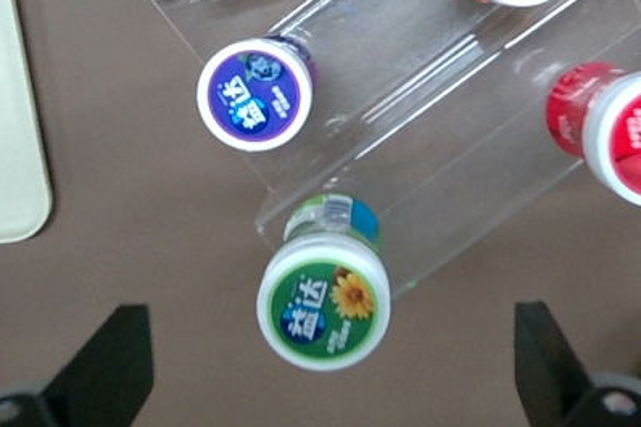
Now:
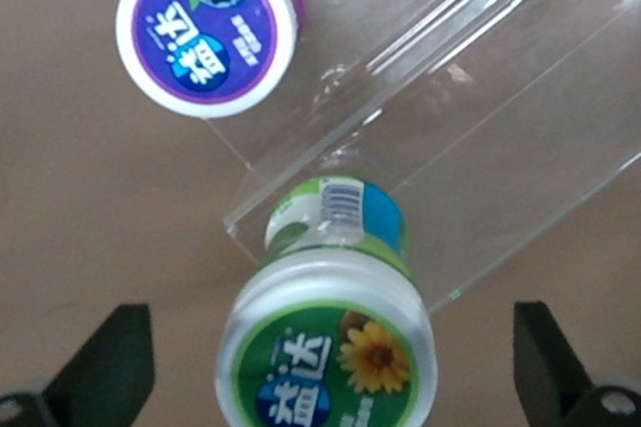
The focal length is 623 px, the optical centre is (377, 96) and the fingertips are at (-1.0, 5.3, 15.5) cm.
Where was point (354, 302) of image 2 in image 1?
[341, 261]
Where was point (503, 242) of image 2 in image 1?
[447, 248]
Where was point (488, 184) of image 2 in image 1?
[439, 204]
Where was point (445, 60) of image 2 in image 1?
[413, 116]
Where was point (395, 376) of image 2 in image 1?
[364, 307]
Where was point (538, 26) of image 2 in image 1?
[477, 96]
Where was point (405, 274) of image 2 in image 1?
[374, 251]
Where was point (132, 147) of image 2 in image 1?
[176, 173]
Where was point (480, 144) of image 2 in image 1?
[434, 175]
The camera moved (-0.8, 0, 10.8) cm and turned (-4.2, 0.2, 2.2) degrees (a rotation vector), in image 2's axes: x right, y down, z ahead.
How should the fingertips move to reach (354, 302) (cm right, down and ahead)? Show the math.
In image 1: (341, 261)
Lens distortion: small
Without the rotation = (341, 261) rotated by (4.2, -0.2, -2.2) degrees = (345, 214)
Shift in y = 214 − 302 = -88 px
Pixels from centre = 214 − 96 = 118 px
Depth = (focal length × move down − pixels from centre × move ahead) ÷ shift = (623 × 0 − 118 × 10.8) ÷ (-88) = (0 − 1274.4) ÷ (-88) = -1274.4 ÷ (-88) = 14.5 cm
Right of the camera = (x − centre x) × depth ÷ focal length = (354 − 377) × 14.5 ÷ 623 = -0.5 cm
Down from the camera = (y − centre y) × depth ÷ focal length = (302 − 96) × 14.5 ÷ 623 = 4.8 cm
From the fingertips = (right, down, depth) − fingertips = (-0.5, 4.8, 14.5) − (-1.0, 5.3, 15.5) = (0.5, -0.5, -1.0) cm
Would closing now pinch that exact spot? yes
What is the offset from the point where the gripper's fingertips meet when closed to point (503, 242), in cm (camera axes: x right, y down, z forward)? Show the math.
In image 1: (447, 248)
Lens distortion: small
Without the rotation = (447, 248) rotated by (4.2, -0.2, -2.2) degrees = (449, 198)
Shift in x = 449 − 503 = -54 px
Pixels from centre = 449 − 377 = 72 px
Depth = (focal length × move right − pixels from centre × move ahead) ÷ shift = (623 × (-0.8) − 72 × 10.8) ÷ (-54) = (-498.4 − 777.6) ÷ (-54) = -1276 ÷ (-54) = 23.6 cm
Right of the camera = (x − centre x) × depth ÷ focal length = (503 − 377) × 23.6 ÷ 623 = 4.8 cm
Down from the camera = (y − centre y) × depth ÷ focal length = (242 − 96) × 23.6 ÷ 623 = 5.5 cm
From the fingertips = (right, down, depth) − fingertips = (4.8, 5.5, 23.6) − (-1.0, 5.3, 15.5) = (5.8, 0.2, 8.1) cm
Would closing now pinch that exact spot? no
